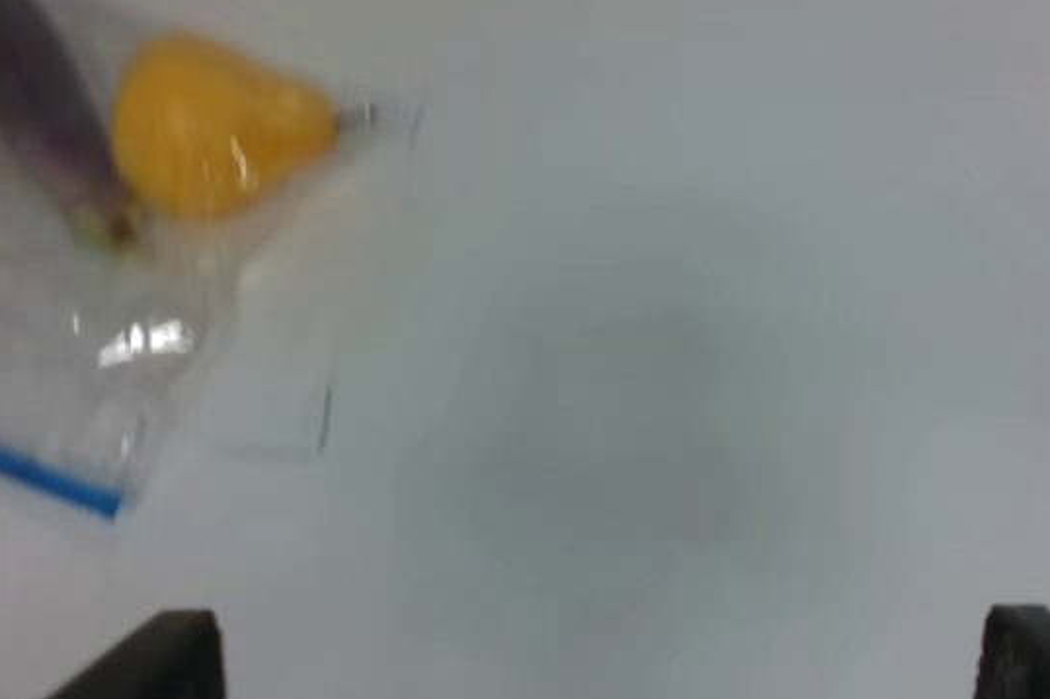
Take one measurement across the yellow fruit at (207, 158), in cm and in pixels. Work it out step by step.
Physical size ≈ 7.3 cm
Edges: (180, 217), (252, 62)
Apparent size = √((252 - 180)² + (217 - 62)²) = 171 px
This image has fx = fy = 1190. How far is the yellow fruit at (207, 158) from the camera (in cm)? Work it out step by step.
Distance from the camera = focal length · physical size / apparent size = 1190 · 7.3 / 171 = 50.8 cm
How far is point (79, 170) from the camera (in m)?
0.517
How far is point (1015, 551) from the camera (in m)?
0.431
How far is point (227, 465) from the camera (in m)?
0.445
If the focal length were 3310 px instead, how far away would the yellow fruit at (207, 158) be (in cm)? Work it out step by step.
Distance from the camera = focal length · physical size / apparent size = 3310 · 7.3 / 171 = 141.3 cm
